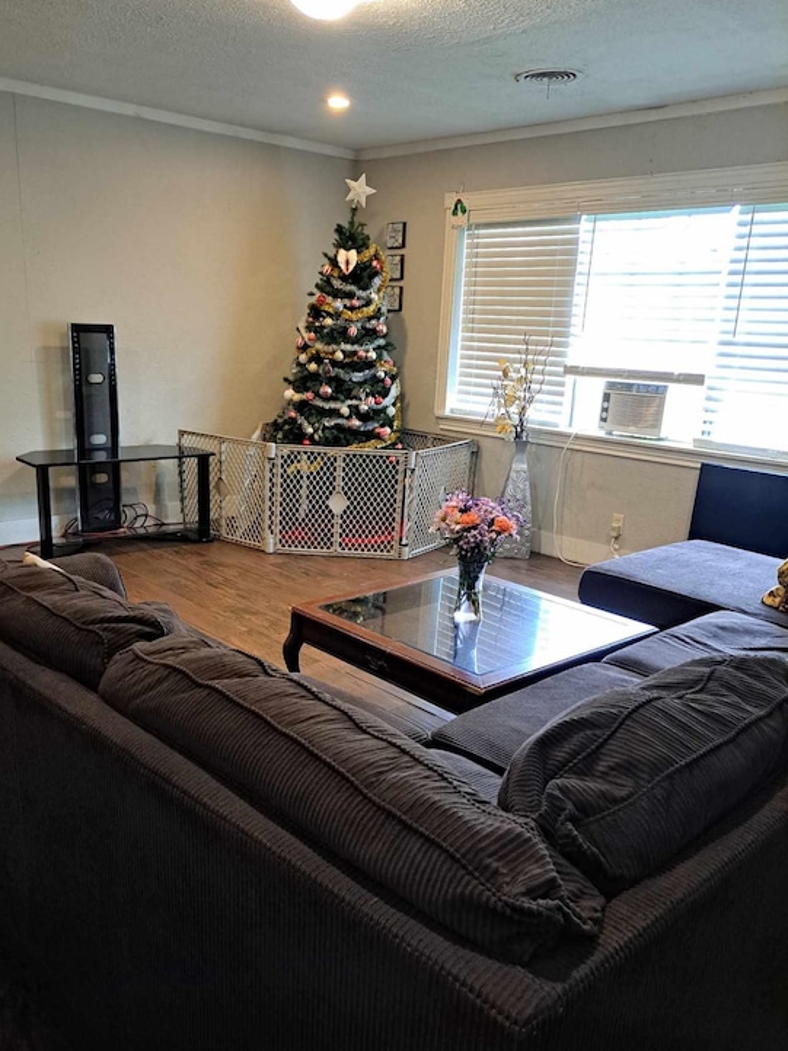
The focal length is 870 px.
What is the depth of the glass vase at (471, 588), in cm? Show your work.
Endpoints: (473, 555), (469, 621)
Real span ≈ 23.2 cm
Span in the image = √((473 − 469)² + (621 − 555)²) = 66 px
Distance from the camera = focal length × real span / span in the image = 870 × 23.2 / 66 = 305.8 cm
